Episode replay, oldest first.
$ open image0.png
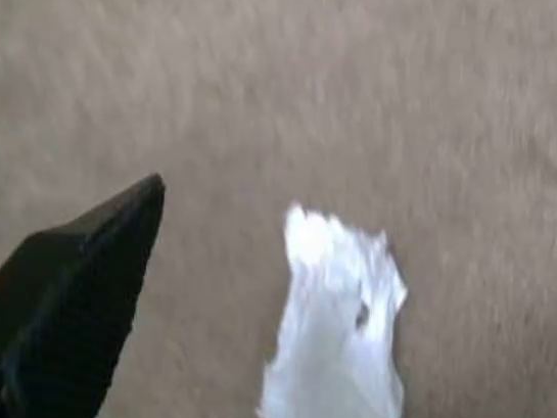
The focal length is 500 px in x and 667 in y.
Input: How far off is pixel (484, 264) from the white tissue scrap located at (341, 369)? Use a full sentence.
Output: In the real scene, the white tissue scrap located at (341, 369) and pixel (484, 264) are separated by 7.6 cm, point to point.
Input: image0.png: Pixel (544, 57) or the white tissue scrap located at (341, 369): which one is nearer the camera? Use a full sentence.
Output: Comparing how far pixel (544, 57) and the white tissue scrap located at (341, 369) are from the camera, the nearer is the white tissue scrap located at (341, 369).
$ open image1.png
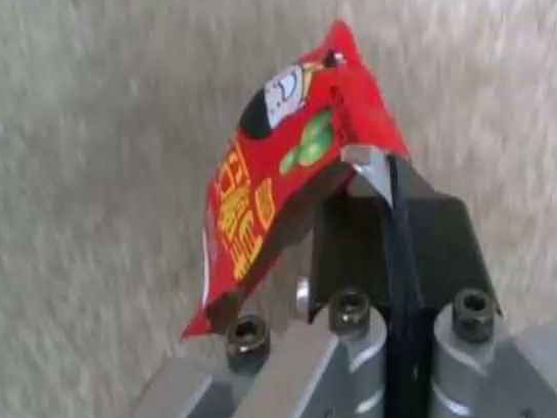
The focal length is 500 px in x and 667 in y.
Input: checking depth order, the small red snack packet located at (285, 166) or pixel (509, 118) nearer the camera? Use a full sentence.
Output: From the camera's viewpoint, the closer of the small red snack packet located at (285, 166) and pixel (509, 118) is the small red snack packet located at (285, 166).
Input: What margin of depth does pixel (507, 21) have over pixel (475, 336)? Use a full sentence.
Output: Depth-wise, pixel (507, 21) exceeds pixel (475, 336) by 10.6 cm.
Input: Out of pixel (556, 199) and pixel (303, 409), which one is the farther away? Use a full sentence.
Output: From the camera's viewpoint, the farther of pixel (556, 199) and pixel (303, 409) is pixel (556, 199).
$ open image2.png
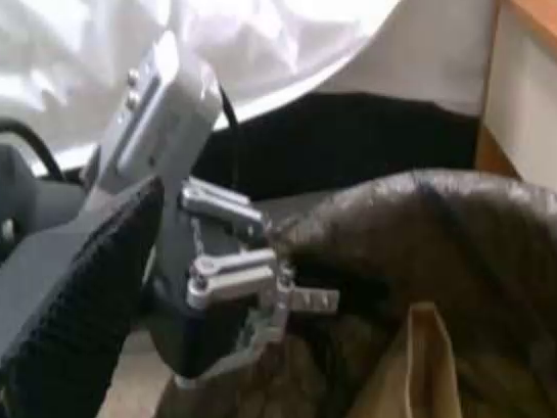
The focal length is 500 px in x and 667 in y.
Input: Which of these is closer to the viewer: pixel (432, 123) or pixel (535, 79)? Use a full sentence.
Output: Looking at pixel (432, 123) and pixel (535, 79), the camera sits closer to pixel (535, 79).
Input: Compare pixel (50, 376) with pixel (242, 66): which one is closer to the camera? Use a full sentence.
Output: The nearer to the camera, of pixel (50, 376) and pixel (242, 66), is pixel (50, 376).
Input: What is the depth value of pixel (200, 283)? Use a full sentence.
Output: Pixel (200, 283) lies at roughly 23.5 cm from the camera.
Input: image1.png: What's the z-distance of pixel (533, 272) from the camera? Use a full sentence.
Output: Relative to the camera, pixel (533, 272) sits at a depth of 16.5 cm.
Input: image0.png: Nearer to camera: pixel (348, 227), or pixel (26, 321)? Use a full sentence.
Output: Out of pixel (348, 227) and pixel (26, 321), closest to the camera is pixel (26, 321).
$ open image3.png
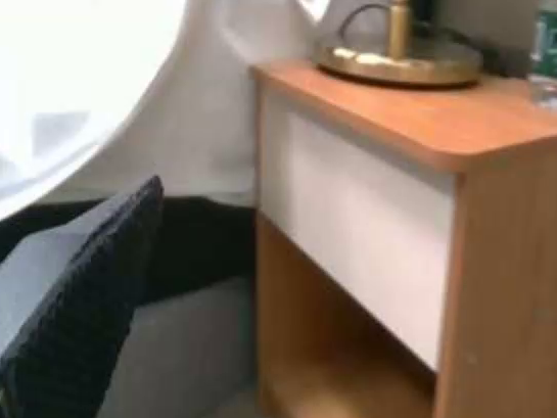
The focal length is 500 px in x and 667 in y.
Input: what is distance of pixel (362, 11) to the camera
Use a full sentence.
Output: Looking through the camera, pixel (362, 11) is about 74.0 cm away.
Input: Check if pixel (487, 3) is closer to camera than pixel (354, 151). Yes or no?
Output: No.
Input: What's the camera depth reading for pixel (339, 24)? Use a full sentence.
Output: Looking through the camera, pixel (339, 24) is about 73.4 cm away.
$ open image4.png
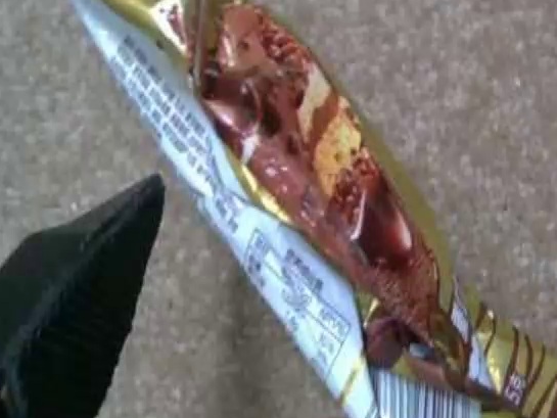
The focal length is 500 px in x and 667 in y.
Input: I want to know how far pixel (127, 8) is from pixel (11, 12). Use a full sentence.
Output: A straight line from pixel (127, 8) to pixel (11, 12) would be 7.8 cm long.
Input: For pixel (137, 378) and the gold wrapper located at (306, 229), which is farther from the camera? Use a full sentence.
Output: Of pixel (137, 378) and the gold wrapper located at (306, 229), the one with the larger depth is pixel (137, 378).
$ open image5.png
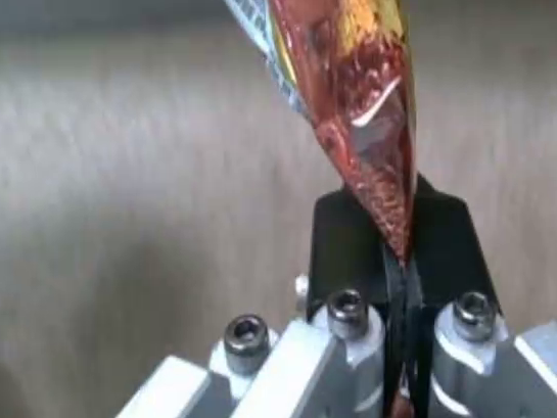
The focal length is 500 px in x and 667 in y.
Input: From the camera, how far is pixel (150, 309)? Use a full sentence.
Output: From where the picture was taken, pixel (150, 309) is about 35.9 cm away.
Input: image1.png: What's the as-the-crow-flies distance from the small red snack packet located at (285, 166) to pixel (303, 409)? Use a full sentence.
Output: The direct distance between the small red snack packet located at (285, 166) and pixel (303, 409) works out to 6.2 cm.
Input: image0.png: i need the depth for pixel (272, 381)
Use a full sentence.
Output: Relative to the camera, pixel (272, 381) sits at a depth of 20.2 cm.
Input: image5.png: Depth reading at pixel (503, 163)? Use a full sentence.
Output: As far as I can tell, pixel (503, 163) is 36.3 cm from the camera.
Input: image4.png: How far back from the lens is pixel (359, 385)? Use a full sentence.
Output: As far as I can tell, pixel (359, 385) is 12.3 cm from the camera.
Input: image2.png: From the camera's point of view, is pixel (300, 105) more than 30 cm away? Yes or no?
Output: Yes.
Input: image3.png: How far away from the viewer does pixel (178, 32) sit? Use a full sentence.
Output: Looking through the camera, pixel (178, 32) is about 54.6 cm away.
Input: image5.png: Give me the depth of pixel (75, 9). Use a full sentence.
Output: Looking through the camera, pixel (75, 9) is about 45.1 cm away.
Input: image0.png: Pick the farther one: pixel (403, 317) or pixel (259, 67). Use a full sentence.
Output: Seen from the camera, of pixel (403, 317) and pixel (259, 67) the further one is pixel (259, 67).
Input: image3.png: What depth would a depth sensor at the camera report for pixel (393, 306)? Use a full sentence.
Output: Looking through the camera, pixel (393, 306) is about 49.9 cm away.
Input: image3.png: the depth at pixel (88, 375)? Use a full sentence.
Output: The range from the camera to pixel (88, 375) is 9.5 cm.
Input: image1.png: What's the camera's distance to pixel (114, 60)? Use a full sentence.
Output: The depth of pixel (114, 60) is 19.5 cm.
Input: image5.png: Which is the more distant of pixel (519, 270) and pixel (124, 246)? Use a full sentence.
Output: For pixel (519, 270) versus pixel (124, 246), the deeper object is pixel (124, 246).
